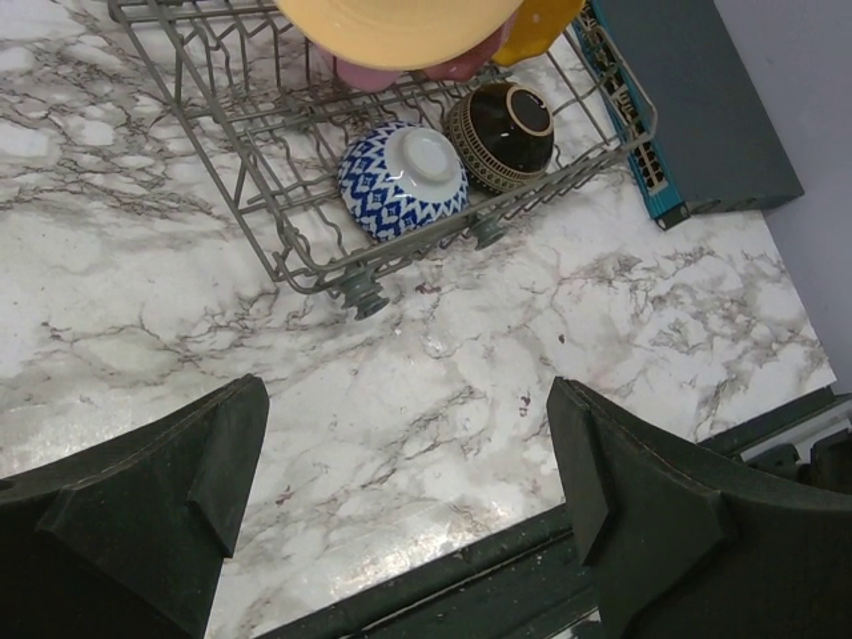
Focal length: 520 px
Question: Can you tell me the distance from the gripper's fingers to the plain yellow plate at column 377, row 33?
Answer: 10 in away.

